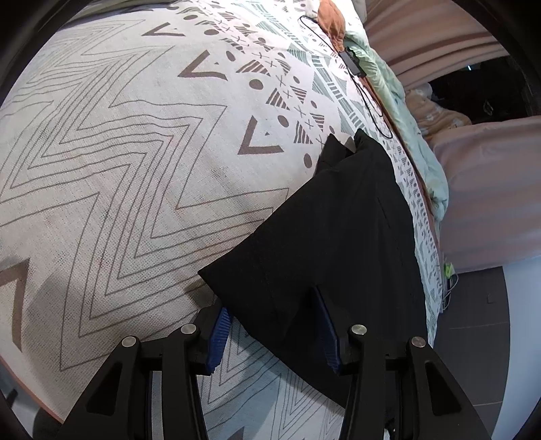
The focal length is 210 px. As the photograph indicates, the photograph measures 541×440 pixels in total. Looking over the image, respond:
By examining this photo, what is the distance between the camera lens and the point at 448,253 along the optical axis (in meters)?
1.351

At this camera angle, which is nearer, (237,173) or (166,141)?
(166,141)

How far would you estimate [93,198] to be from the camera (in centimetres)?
7.4

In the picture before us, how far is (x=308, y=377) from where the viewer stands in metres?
0.129

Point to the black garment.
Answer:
[338,237]

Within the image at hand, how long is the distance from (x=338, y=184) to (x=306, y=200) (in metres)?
0.048

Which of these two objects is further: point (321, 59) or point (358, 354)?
point (321, 59)

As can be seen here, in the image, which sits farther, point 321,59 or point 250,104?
point 321,59

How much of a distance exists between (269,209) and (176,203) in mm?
67

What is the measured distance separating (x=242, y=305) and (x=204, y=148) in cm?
9.8

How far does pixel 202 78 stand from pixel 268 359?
0.708 feet

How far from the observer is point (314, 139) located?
218 mm

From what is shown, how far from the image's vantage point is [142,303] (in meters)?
0.085

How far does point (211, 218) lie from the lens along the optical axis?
0.119 m

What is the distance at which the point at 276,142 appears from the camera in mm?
166

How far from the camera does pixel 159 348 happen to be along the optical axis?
0.064 metres

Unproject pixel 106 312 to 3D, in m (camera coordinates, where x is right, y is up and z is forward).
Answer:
(-0.078, -0.036, 0.070)

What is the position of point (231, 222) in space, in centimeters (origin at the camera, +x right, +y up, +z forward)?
(-2.4, 0.8, 12.7)
